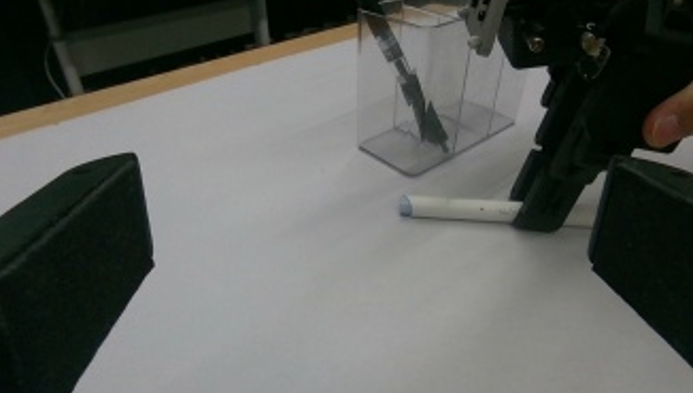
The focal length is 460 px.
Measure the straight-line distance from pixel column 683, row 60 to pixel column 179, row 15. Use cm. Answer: 185.6 cm
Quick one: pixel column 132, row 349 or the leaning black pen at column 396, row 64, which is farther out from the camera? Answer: the leaning black pen at column 396, row 64
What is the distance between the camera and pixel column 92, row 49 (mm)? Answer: 1591 mm
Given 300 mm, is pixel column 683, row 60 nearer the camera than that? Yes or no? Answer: yes
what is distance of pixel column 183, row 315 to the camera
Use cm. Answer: 22.4 cm
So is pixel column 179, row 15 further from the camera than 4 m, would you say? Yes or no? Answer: no
